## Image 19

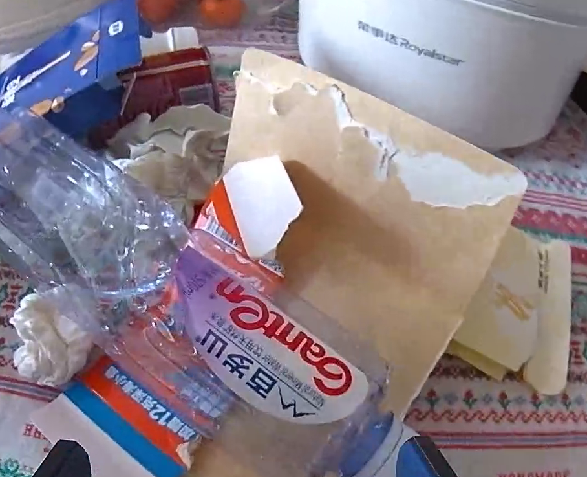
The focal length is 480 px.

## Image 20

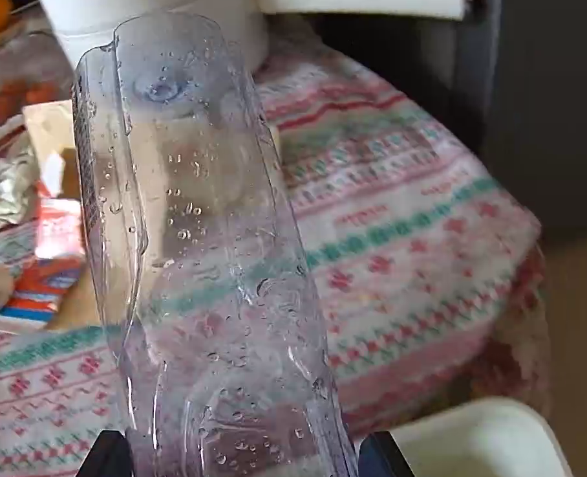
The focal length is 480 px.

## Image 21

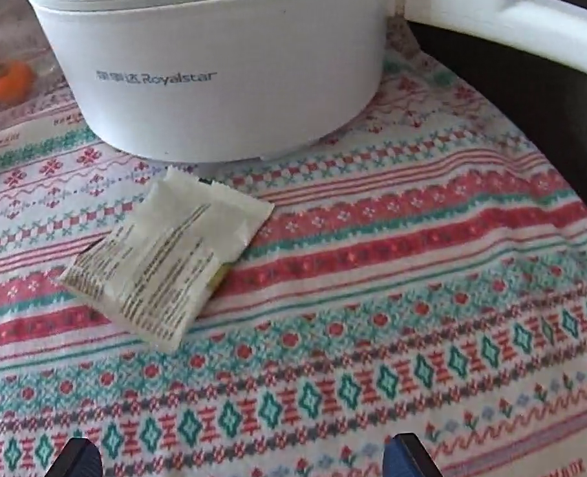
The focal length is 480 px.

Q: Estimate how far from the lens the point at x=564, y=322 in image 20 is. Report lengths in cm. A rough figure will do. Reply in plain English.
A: I'd estimate 61 centimeters.
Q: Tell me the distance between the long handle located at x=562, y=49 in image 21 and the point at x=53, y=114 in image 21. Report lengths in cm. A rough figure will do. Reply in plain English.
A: It's about 35 centimeters.
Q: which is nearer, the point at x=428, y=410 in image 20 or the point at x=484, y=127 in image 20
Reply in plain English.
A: The point at x=428, y=410 in image 20 is closest.
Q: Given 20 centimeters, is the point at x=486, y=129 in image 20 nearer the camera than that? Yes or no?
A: no
